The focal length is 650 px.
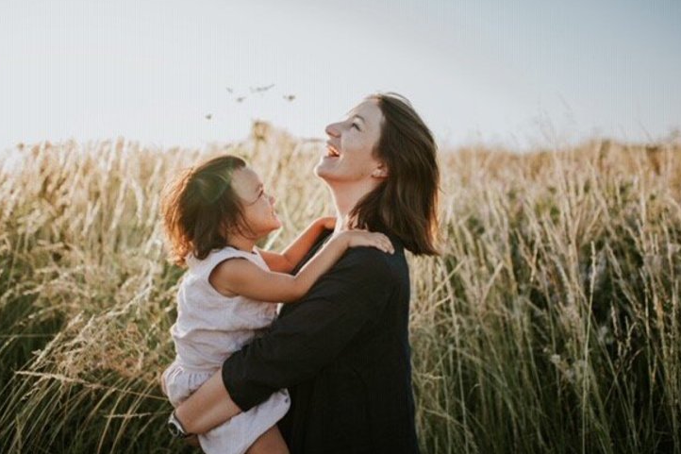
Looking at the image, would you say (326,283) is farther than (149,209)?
No

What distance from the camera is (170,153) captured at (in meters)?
4.49

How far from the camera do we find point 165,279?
296cm

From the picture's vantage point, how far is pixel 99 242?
356cm

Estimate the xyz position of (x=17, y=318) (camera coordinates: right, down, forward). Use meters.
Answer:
(-1.42, 0.40, 2.85)

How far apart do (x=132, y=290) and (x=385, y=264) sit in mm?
1667

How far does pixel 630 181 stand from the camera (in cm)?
420

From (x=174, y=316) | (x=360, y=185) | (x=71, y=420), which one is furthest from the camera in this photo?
(x=174, y=316)

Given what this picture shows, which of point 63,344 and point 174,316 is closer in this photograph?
point 63,344

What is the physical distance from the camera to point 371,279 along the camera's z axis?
1646 millimetres

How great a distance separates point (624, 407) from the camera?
2.54 metres

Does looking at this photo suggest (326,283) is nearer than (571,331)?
Yes

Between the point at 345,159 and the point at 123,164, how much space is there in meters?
2.21

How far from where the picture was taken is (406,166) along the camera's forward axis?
197cm

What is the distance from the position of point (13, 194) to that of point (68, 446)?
3.82 feet

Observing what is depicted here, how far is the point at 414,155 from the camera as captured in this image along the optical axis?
6.51ft

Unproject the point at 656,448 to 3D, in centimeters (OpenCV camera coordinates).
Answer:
(123, 87, 255)

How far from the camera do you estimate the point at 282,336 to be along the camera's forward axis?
160 cm

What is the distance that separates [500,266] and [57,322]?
2.02m

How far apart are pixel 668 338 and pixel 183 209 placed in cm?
215

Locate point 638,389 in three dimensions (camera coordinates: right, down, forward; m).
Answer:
(1.35, 0.73, 2.95)

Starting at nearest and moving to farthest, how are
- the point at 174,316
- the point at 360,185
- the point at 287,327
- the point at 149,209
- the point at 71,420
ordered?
the point at 287,327
the point at 360,185
the point at 71,420
the point at 174,316
the point at 149,209

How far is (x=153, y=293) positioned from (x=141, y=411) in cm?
58
